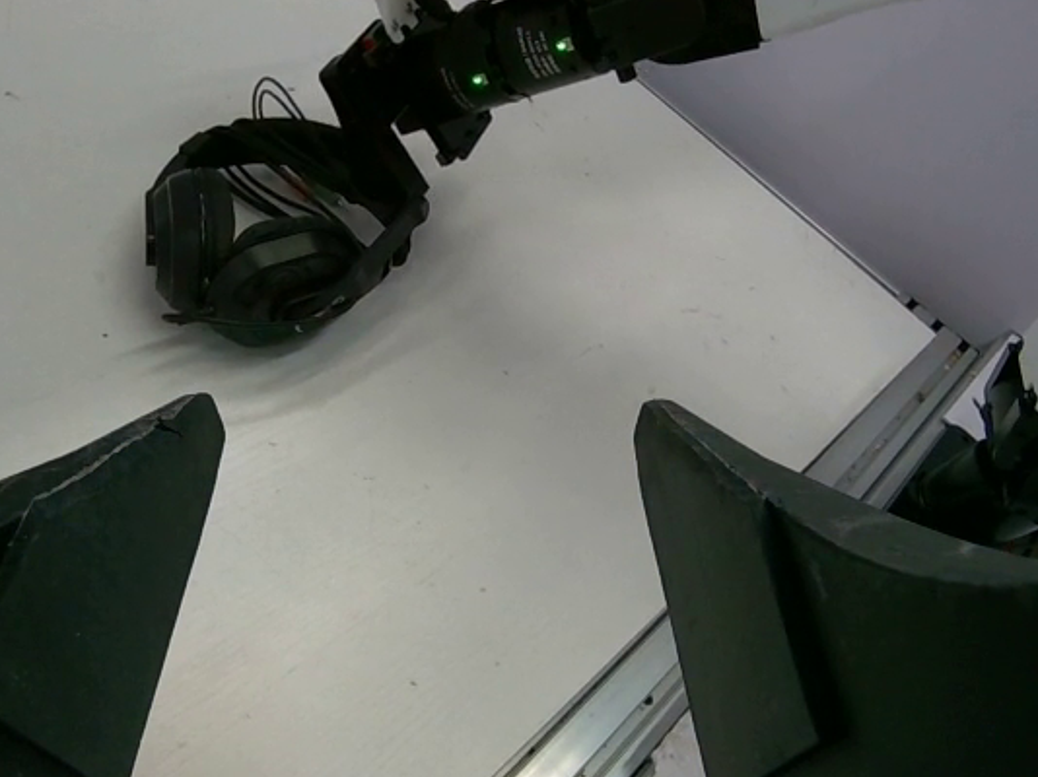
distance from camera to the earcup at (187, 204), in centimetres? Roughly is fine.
Maybe 42 centimetres.
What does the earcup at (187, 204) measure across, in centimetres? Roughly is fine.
About 5 centimetres, judging by the image.
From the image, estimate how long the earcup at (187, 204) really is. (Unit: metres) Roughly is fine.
close to 0.08 metres
